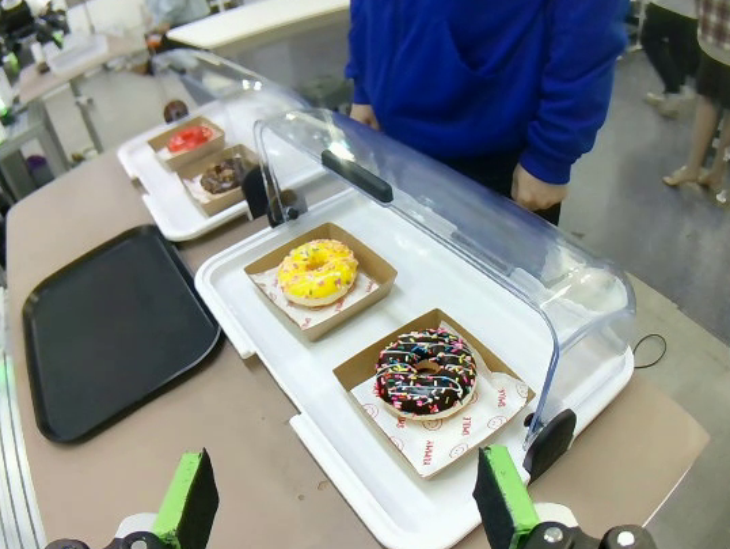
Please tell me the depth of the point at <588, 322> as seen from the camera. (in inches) Approximately 11.7 in.
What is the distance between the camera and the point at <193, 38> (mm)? The depth is 1497 mm.
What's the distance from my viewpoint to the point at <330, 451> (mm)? Roughly 403 mm from the viewpoint.
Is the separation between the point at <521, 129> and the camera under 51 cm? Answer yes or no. no
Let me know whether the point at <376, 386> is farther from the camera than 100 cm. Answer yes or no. no
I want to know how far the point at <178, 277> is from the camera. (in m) That's 0.636 m.
